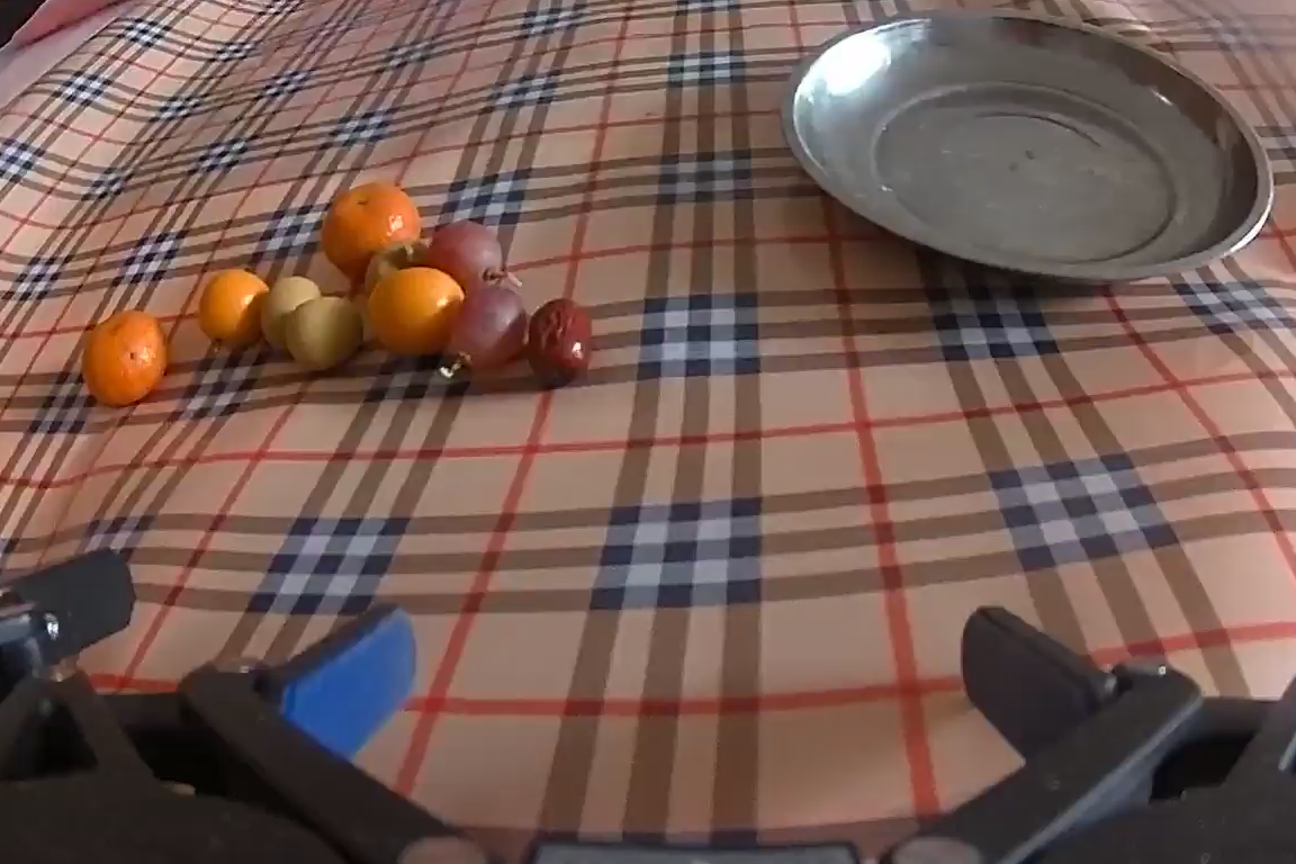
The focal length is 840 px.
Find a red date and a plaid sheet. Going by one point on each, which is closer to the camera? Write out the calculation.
Red date: at (563, 326), depth ~ 26.8 cm
Plaid sheet: at (687, 585), depth ~ 19.5 cm
Compare the depths: 19.5 < 26.8
Closer to the camera: plaid sheet
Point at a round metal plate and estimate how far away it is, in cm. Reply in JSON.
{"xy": [1019, 144], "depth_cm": 34.5}
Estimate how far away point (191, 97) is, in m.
0.525
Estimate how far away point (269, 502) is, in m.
0.242
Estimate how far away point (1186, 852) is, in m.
0.051
